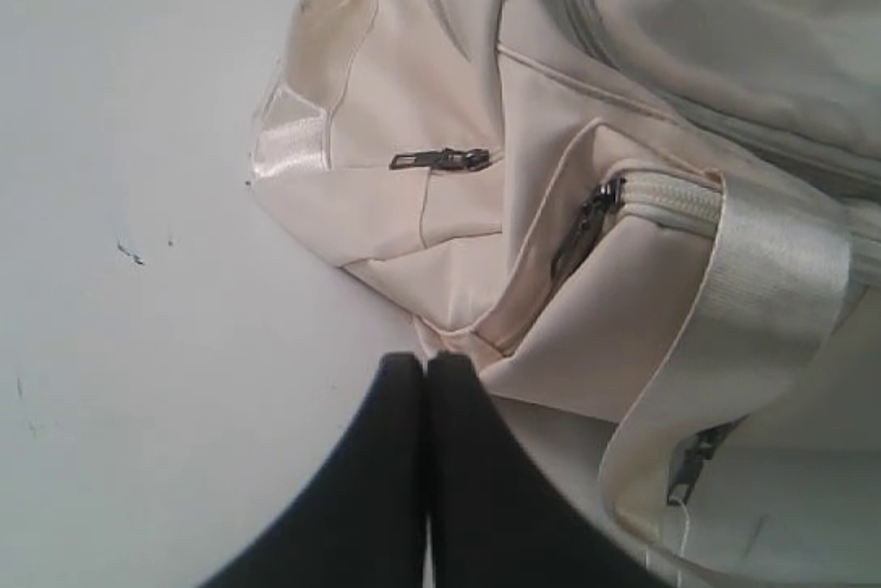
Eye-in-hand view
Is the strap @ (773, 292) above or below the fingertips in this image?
Above.

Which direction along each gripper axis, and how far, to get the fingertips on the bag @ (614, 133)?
2.2 in to the right, 0.4 in up, 4.5 in forward.

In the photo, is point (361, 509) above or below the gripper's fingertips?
Below.

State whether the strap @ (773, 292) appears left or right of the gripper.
Right.

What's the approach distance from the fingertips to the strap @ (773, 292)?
3.5 in.

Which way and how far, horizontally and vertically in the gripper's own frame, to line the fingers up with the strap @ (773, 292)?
3.7 in to the right, 1.0 in down.

